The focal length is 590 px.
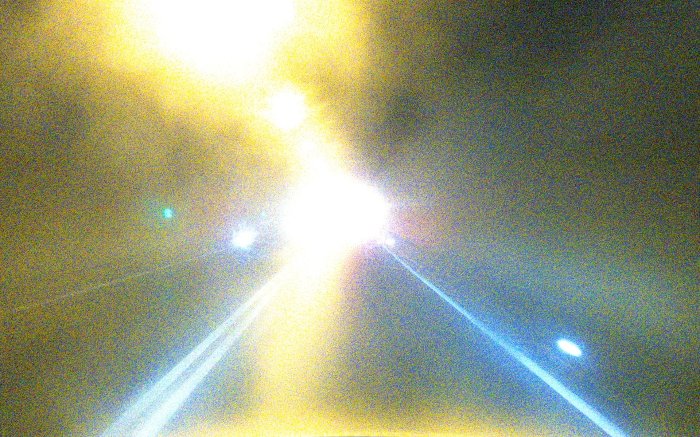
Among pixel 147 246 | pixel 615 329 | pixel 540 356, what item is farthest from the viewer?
pixel 147 246

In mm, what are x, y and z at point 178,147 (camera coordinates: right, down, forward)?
(-6846, -2499, 22726)

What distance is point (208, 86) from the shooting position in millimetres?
17180

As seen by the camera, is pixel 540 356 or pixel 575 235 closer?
pixel 540 356

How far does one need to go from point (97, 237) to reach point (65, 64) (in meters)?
4.80

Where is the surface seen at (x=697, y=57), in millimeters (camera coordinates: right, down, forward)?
(3599, -1584, 6197)

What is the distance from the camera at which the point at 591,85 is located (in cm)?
876

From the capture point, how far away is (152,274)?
15.4m

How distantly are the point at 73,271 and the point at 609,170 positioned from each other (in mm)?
11690

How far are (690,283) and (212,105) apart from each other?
16220mm

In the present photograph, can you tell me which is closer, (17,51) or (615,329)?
(615,329)

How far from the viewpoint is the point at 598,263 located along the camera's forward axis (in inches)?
343

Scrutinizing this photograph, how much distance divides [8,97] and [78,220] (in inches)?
150

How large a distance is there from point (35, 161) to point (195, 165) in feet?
43.2

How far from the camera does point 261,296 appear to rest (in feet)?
35.9

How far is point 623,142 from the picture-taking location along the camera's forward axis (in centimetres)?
801

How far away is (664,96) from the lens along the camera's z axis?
6.85 m

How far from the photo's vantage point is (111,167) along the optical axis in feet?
56.4

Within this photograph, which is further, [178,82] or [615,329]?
[178,82]

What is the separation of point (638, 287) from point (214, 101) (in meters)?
14.8

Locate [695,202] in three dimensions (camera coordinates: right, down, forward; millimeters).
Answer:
(3657, -127, 6329)

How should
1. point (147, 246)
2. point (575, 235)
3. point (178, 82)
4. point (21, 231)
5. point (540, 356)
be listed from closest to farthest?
point (540, 356)
point (575, 235)
point (21, 231)
point (178, 82)
point (147, 246)

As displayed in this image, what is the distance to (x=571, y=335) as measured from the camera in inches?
269
